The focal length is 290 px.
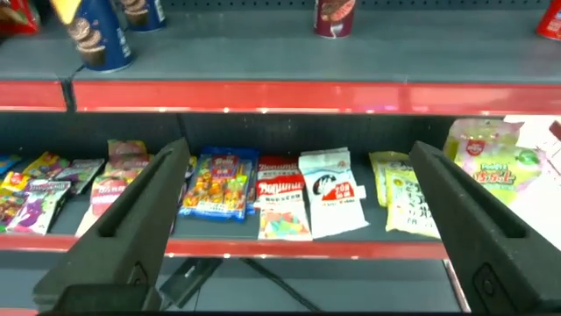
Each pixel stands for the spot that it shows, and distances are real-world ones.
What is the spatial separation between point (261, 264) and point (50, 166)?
729 mm

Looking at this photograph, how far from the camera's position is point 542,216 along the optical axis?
72.9 centimetres

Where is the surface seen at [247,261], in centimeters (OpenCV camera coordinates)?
(-11.9, 35.0, 104.0)

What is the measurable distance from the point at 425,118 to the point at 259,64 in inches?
22.41

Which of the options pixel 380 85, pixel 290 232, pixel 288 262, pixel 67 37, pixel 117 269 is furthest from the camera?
pixel 288 262

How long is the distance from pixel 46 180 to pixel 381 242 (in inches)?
34.90

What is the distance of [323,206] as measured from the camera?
70.3 centimetres

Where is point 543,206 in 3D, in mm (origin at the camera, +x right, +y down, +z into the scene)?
(656, 105, 715)

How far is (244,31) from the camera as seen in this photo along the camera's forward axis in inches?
20.29

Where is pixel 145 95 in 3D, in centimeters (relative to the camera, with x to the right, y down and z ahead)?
(-18.4, -9.4, 39.1)

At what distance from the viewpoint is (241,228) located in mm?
691

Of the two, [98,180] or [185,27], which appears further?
[98,180]

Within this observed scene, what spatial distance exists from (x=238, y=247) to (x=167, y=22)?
0.503 meters

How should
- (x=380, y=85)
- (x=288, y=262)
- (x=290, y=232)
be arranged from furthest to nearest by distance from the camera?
(x=288, y=262)
(x=290, y=232)
(x=380, y=85)

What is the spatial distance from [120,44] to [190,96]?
127mm

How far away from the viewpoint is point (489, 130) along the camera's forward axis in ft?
2.208

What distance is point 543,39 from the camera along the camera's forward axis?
1.563 feet

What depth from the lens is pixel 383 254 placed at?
0.687 m

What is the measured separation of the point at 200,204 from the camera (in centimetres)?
70.5

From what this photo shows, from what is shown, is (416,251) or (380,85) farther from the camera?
(416,251)

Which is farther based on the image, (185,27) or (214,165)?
(214,165)

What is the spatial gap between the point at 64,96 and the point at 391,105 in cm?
45.5

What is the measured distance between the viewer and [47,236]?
0.703 meters
